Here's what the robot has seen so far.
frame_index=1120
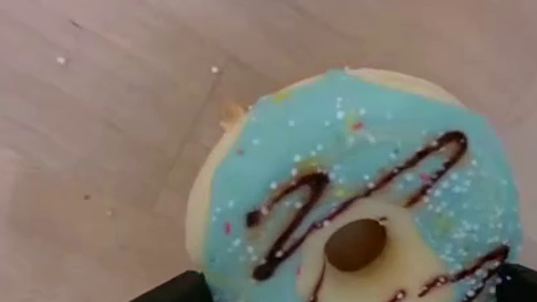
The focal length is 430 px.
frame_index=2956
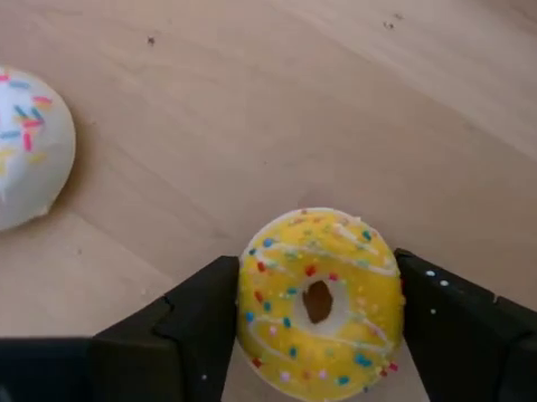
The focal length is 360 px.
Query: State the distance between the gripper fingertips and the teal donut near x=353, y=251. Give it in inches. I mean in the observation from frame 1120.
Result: 0.3 inches
